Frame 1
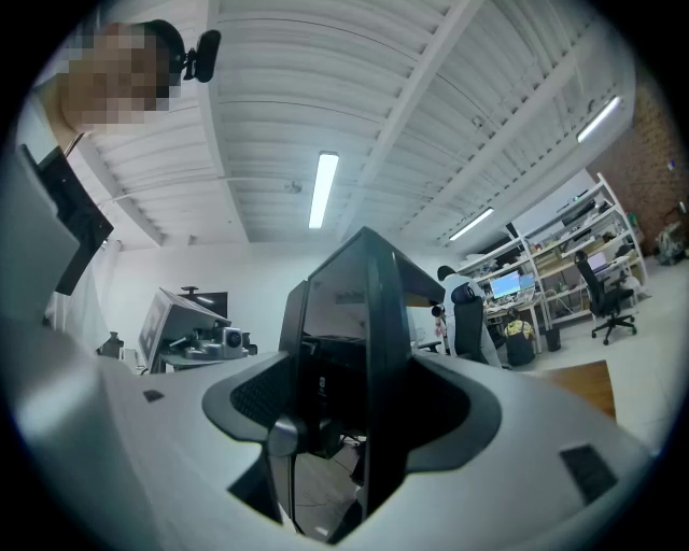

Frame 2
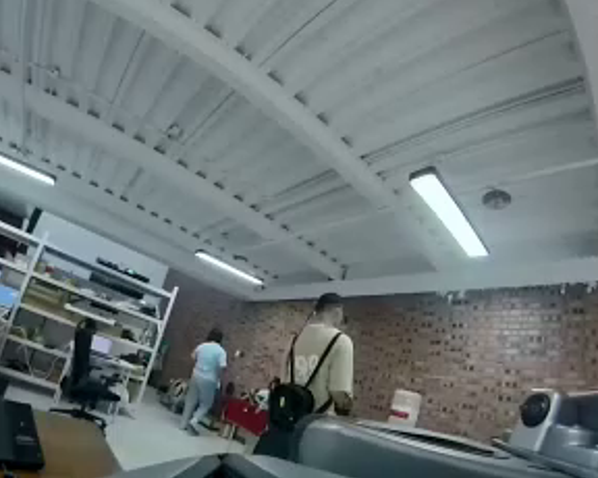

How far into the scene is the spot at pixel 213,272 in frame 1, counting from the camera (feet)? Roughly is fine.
~8ft.
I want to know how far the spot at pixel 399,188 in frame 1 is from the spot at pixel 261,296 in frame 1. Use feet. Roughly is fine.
~9ft.
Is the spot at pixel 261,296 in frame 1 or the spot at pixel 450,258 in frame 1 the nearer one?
The spot at pixel 261,296 in frame 1.
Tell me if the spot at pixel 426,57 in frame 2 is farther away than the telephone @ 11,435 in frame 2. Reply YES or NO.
YES.
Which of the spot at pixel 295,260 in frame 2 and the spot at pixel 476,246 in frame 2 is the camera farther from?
The spot at pixel 295,260 in frame 2.
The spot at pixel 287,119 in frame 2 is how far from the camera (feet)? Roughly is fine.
~7ft.
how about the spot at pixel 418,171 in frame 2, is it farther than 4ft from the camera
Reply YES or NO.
YES.
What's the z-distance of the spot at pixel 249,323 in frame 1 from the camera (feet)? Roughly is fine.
~7ft.
